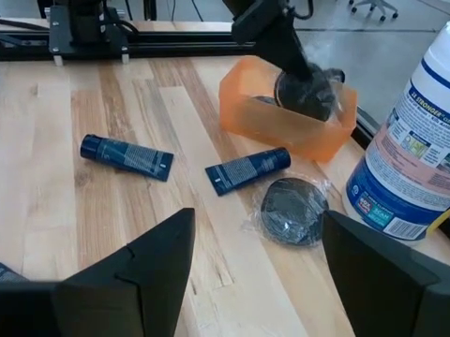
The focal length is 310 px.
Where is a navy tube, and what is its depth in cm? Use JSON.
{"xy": [234, 173], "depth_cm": 37.1}
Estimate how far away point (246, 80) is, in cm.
45.8
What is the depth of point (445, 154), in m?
0.255
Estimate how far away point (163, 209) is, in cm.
33.3
